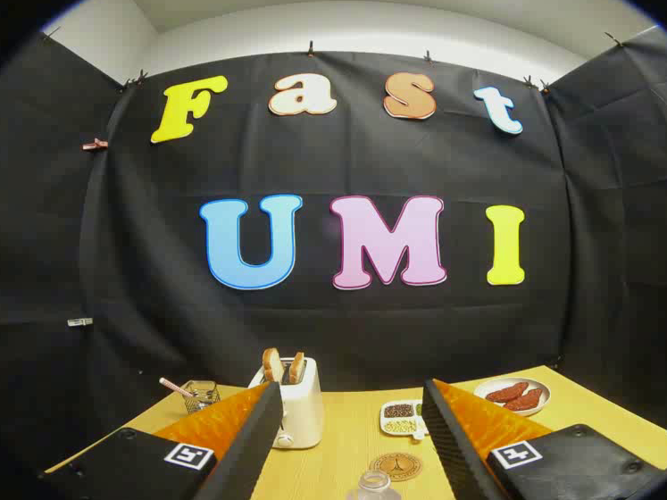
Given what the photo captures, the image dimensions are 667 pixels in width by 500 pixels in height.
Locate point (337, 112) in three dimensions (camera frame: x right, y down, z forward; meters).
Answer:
(0.002, -0.522, 0.874)

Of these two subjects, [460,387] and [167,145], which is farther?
[167,145]

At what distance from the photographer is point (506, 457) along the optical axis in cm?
5.2

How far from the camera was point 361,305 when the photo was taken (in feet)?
2.655

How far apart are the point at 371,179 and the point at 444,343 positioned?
61.6 cm

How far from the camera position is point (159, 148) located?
0.830 m

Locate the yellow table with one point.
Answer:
(324, 490)

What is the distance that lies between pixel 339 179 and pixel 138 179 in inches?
27.08

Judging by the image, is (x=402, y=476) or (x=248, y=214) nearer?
(x=402, y=476)

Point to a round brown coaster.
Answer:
[396,465]

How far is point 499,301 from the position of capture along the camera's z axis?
0.839 meters

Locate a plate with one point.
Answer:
[512,395]

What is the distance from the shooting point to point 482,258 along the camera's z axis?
2.785 feet

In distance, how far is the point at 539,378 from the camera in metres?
0.601

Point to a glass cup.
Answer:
[200, 395]

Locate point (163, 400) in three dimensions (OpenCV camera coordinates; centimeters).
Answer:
(-47.6, 45.4, 59.5)

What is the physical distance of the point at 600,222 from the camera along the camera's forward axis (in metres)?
0.763

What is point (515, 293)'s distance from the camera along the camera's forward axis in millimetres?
846

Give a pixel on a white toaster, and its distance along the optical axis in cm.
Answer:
(295,410), 42.3 cm

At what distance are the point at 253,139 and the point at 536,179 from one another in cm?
103.1

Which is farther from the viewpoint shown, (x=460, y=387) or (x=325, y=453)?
(x=460, y=387)

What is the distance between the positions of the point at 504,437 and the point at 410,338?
78.9 centimetres
